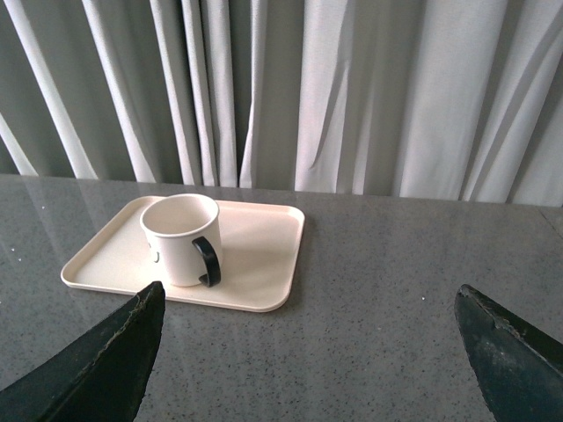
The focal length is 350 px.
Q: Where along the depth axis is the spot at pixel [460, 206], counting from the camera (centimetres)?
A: Depth: 61.1 centimetres.
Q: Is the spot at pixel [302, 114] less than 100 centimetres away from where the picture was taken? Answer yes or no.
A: yes
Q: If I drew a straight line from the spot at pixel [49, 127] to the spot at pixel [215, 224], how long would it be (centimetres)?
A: Roughly 51.4 centimetres.
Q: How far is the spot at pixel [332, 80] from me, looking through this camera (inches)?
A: The spot at pixel [332, 80] sits about 19.8 inches away.
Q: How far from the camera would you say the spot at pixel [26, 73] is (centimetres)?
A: Approximately 64.2 centimetres.
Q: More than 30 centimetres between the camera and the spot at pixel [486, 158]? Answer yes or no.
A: yes
